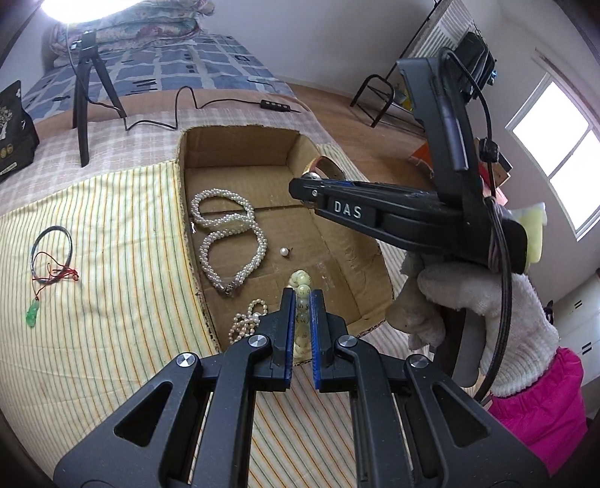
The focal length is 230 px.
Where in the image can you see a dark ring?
(49, 259)

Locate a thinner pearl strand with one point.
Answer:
(248, 319)

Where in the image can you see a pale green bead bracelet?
(302, 285)

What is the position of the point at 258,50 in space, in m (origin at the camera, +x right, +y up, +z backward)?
(-0.291, 1.271, -1.182)

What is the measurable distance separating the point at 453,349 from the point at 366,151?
52.16 inches

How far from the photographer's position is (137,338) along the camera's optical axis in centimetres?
14.9

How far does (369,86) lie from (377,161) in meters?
0.83

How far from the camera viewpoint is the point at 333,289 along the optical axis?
248 mm

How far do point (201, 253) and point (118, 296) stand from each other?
9.6cm

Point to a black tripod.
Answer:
[84, 109]

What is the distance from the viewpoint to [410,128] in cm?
210.4

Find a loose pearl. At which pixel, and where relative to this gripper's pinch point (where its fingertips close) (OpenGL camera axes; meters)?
(284, 252), offset (-0.017, 0.018, -0.118)

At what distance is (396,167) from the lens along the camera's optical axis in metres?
1.32

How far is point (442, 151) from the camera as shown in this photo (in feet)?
0.28

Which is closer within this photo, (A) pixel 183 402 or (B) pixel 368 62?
(A) pixel 183 402

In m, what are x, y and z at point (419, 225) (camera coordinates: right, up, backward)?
(0.050, 0.005, -0.088)

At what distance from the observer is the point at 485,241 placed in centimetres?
7.9

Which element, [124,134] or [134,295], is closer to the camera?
[134,295]

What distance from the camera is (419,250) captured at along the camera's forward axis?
0.09m

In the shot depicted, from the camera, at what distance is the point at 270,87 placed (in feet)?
1.85

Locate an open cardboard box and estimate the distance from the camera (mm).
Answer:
[338, 255], 271 mm

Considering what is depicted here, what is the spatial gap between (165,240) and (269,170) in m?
0.17

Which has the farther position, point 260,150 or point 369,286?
point 260,150
